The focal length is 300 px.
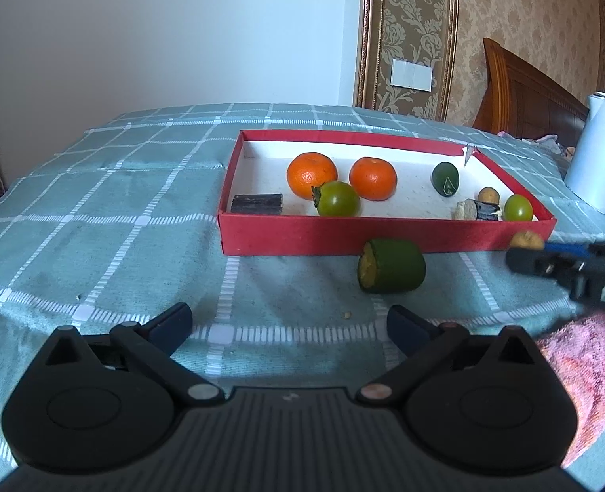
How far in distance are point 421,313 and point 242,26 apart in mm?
844

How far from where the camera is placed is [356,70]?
741 mm

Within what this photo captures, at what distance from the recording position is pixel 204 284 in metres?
0.171

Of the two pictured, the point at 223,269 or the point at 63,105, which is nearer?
the point at 223,269

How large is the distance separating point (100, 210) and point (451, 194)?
0.351 meters

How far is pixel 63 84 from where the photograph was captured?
1.777ft

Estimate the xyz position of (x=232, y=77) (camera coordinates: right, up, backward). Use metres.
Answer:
(-0.198, 0.483, -0.733)

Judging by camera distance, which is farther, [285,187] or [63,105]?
[63,105]

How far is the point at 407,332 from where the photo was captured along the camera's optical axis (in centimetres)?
11.6

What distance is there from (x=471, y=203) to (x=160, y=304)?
0.241 meters

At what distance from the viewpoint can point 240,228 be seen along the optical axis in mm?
178

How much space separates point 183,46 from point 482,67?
3.731 feet

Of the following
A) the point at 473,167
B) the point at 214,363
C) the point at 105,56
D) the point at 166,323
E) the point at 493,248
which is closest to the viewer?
the point at 166,323

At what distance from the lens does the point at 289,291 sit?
0.569 feet

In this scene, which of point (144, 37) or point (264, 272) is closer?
point (264, 272)

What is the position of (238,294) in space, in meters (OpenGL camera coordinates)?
(-0.037, -0.028, -0.168)

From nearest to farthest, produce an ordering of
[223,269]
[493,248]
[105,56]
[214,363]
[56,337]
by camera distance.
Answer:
[56,337]
[214,363]
[223,269]
[493,248]
[105,56]

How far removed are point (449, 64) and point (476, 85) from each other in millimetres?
244

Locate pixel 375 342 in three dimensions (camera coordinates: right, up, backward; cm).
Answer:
(3.9, -5.1, -14.6)

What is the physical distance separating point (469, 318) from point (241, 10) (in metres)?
0.874

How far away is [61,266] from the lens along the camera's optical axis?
0.543 ft

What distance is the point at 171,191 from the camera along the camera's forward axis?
0.260 metres

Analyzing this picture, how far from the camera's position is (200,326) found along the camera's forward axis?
147mm
